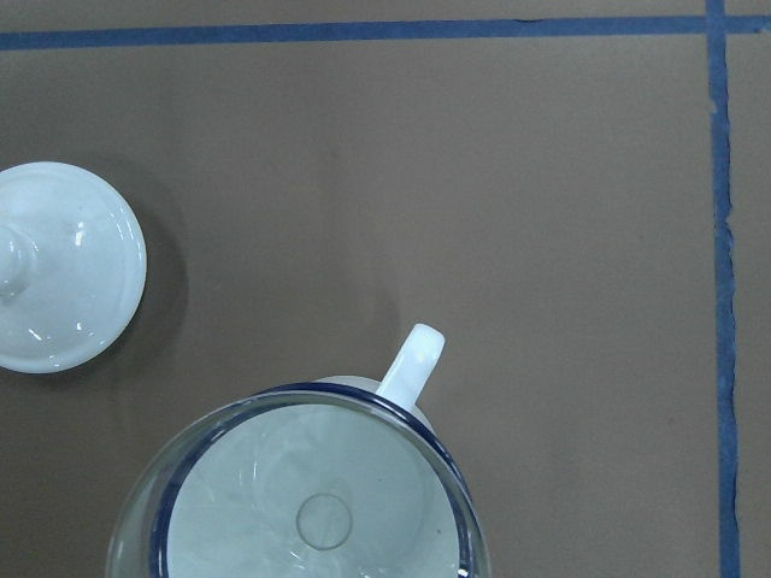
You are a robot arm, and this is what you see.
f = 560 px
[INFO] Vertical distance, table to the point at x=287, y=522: 7.7cm
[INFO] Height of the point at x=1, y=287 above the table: 2.4cm
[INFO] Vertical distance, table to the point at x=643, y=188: 0.0cm
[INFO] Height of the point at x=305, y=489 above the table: 7.9cm
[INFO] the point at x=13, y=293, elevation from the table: 1.9cm
